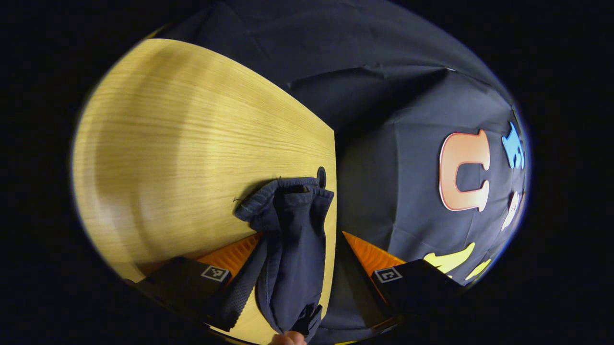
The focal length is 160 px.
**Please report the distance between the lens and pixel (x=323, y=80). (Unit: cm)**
44.6 cm

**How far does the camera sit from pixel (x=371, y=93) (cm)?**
41.4 cm

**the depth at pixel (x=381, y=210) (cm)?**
42.2 cm

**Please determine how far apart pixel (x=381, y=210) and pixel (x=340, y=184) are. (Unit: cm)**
16.1 cm

